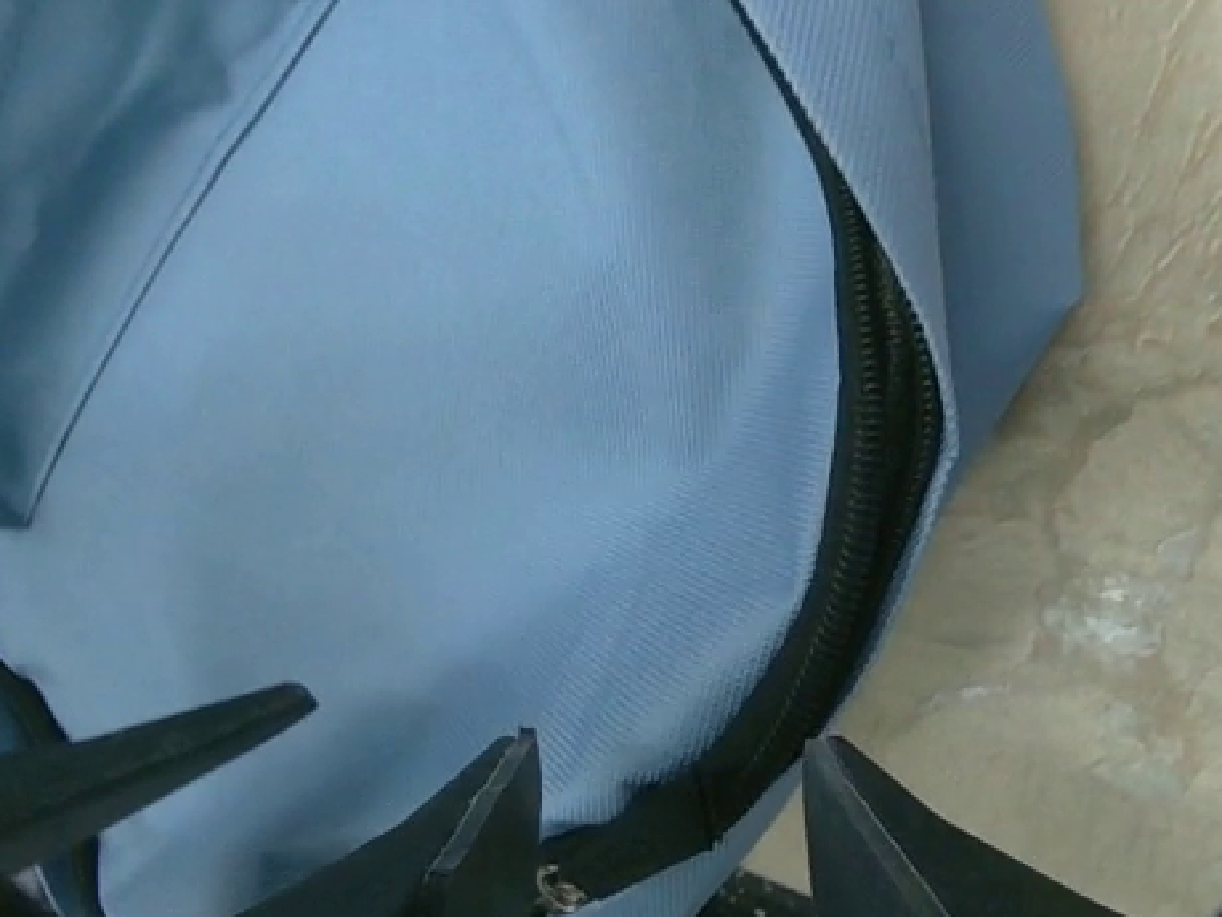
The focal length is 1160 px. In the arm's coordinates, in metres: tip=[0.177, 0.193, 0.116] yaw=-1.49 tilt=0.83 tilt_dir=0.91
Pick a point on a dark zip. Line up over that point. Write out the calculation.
Dark zip: pixel (681, 812)
Going straight down, the gripper lands at: (773, 693)
Gap right in the picture ≈ -0.014 m
Gap up in the picture ≈ -0.022 m
Picture right, in the arm's axes = (cos(yaw), sin(yaw)) = (cos(-1.49), sin(-1.49)) = (0.081, -0.997)
Picture up, in the arm's axes = (-sin(yaw), cos(yaw)) = (0.997, 0.081)
Move = gap right × picture right + gap up × picture up = -0.014 × (0.081, -0.997) + (-0.022) × (0.997, 0.081) = (-0.023, 0.012) m
Goal = tip + move = (0.177, 0.193) + (-0.023, 0.012) = (0.154, 0.205) m
Distance to move = √((-0.023)² + 0.012²) = 0.026 m
Already lined up (within 0.02 m)? 0.026 ≥ 0.02, so no
